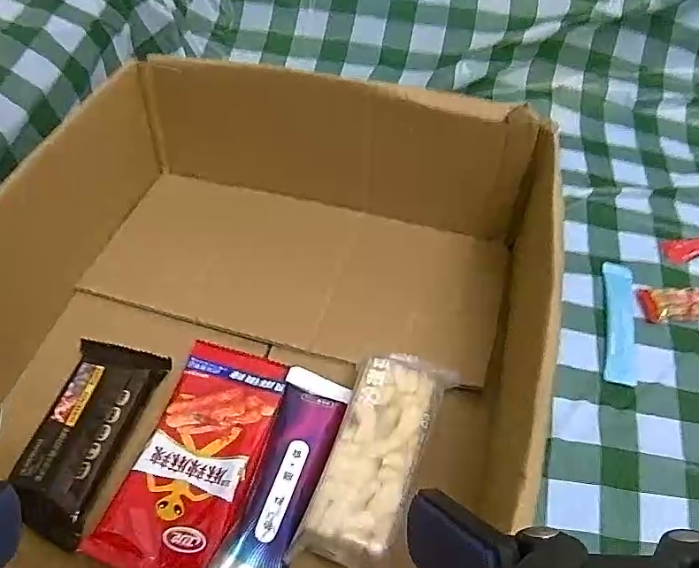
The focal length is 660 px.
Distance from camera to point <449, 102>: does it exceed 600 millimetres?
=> No.
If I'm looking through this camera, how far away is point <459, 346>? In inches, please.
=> Around 15.1 inches.
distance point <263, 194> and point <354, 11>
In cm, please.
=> Around 28.7 centimetres.
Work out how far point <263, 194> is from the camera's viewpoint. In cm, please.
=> Around 47.6 centimetres.
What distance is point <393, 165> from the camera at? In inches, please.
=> Around 17.1 inches.
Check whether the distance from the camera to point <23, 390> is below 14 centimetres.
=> No.
